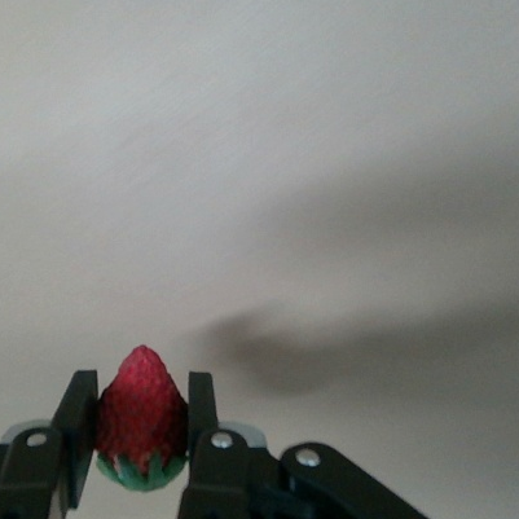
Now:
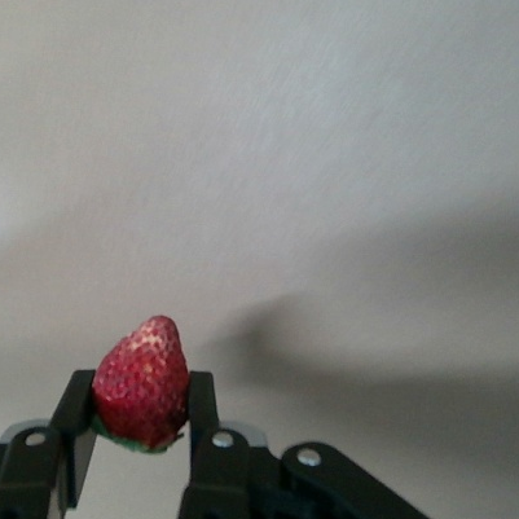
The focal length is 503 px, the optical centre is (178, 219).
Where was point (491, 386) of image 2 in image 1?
[231, 400]
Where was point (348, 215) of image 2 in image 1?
[124, 274]
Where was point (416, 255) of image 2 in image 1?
[173, 305]
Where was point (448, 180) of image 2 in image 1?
[190, 247]
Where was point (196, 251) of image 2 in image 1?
[12, 304]
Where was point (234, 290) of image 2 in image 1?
[45, 336]
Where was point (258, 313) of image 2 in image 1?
[65, 354]
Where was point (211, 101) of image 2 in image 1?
[14, 180]
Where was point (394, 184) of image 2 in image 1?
[154, 250]
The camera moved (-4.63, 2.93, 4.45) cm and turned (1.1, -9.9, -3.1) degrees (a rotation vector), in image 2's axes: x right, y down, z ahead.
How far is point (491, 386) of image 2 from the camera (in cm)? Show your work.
Match in image 1: (231, 400)
Lens distortion: small
Corrected for the turn = (231, 400) rotated by (-1.1, 9.9, 3.1) degrees = (311, 422)
Shift in x = 311 - 491 = -180 px
Pixels from centre = 311 - 178 = 133 px
Depth = (focal length · move right - pixels from centre · move ahead) / shift = (503 · (-4.63) - 133 · 4.45) / (-180) = (-2328.89 - 591.85) / (-180) = -2920.74 / (-180) = 16.2 cm
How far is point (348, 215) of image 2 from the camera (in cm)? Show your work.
Match in image 1: (124, 274)
Lens distortion: small
Corrected for the turn = (124, 274) rotated by (-1.1, 9.9, 3.1) degrees = (208, 283)
Shift in x = 208 - 348 = -140 px
Pixels from centre = 208 - 178 = 30 px
Depth = (focal length · move right - pixels from centre · move ahead) / shift = (503 · (-4.63) - 30 · 4.45) / (-140) = (-2328.89 - 133.5) / (-140) = -2462.39 / (-140) = 17.6 cm
